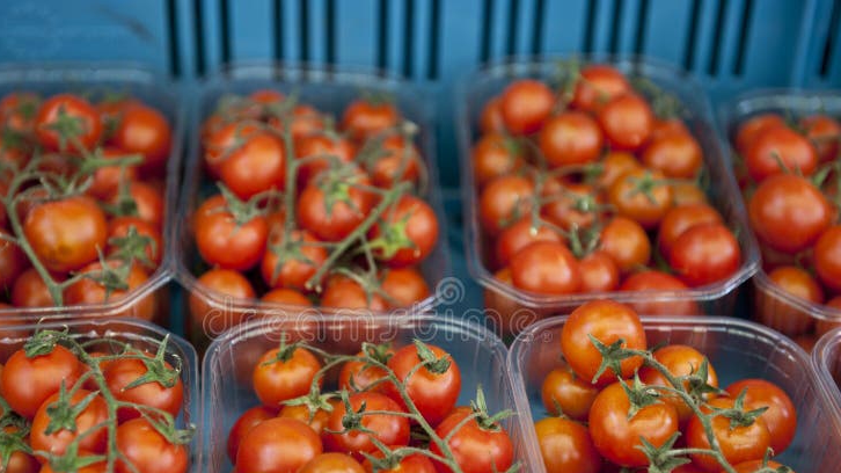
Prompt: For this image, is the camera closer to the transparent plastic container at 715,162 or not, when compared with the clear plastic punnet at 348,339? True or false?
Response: false

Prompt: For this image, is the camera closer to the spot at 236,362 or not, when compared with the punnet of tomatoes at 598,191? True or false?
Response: true

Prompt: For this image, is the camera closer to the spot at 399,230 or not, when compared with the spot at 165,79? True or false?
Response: true

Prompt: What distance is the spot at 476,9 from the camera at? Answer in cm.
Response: 66.1 cm

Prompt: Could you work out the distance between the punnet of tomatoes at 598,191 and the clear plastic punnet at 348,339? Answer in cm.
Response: 14.6 cm

